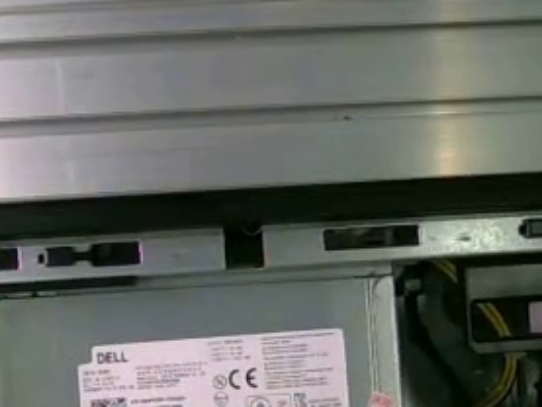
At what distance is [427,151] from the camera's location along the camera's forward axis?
407 millimetres

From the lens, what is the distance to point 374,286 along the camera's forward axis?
22.8cm

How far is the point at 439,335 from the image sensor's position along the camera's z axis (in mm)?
384

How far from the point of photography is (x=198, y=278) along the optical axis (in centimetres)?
22.0

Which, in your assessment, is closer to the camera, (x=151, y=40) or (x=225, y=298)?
(x=225, y=298)

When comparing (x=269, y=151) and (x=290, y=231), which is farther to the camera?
(x=269, y=151)

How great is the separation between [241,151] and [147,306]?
0.19 metres

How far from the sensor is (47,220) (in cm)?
20.9

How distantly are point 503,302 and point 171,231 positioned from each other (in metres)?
0.10

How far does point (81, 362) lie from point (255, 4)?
0.25m

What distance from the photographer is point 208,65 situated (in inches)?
15.81

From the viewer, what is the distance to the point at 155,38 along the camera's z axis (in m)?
0.40

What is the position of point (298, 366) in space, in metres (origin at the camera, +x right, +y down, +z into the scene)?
(0.008, 0.047, 0.222)

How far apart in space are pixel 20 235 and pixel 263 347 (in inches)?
2.96

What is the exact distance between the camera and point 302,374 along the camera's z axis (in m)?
0.22

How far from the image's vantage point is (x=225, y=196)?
0.717 ft

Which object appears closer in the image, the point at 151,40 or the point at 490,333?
the point at 490,333

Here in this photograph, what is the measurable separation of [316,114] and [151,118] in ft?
0.27

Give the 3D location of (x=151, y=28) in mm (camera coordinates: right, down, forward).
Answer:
(-61, -87, 401)

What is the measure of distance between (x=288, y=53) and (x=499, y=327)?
213mm

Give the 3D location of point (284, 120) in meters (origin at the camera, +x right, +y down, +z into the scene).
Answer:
(0.006, -0.040, 0.401)
